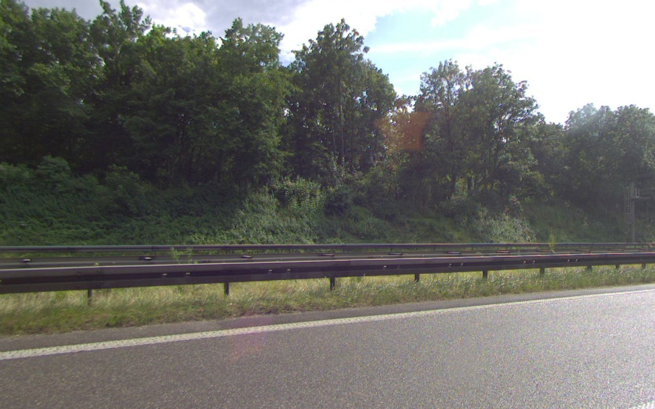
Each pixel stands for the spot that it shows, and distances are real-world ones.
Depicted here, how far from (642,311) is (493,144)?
45157 millimetres

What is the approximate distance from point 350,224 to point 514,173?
23.7m

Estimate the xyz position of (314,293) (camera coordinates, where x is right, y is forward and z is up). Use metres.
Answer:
(-0.21, 8.00, -1.46)

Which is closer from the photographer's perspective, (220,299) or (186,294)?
(220,299)

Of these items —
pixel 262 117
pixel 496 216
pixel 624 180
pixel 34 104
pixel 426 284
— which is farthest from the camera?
pixel 624 180

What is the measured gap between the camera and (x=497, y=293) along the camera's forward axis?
31.2 ft

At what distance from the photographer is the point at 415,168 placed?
146 ft

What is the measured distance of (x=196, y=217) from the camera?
105ft

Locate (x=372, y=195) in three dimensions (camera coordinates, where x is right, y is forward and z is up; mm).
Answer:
(4067, 41641, 743)

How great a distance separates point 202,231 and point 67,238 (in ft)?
24.5

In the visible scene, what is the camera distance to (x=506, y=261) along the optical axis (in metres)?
10.5

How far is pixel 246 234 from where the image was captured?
32207 millimetres

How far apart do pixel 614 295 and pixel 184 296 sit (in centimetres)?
839

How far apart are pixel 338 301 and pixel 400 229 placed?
31970 mm

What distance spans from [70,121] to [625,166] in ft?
191

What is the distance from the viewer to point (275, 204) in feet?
123

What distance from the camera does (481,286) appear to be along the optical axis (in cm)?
944

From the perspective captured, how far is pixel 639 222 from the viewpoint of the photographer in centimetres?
6055

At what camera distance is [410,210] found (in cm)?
4328

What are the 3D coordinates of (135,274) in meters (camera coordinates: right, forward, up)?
(-2.77, 6.87, -0.97)

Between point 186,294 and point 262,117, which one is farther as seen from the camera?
point 262,117

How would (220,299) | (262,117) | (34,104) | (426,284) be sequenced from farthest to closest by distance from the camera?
(34,104) → (262,117) → (426,284) → (220,299)

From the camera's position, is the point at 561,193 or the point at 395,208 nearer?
the point at 395,208
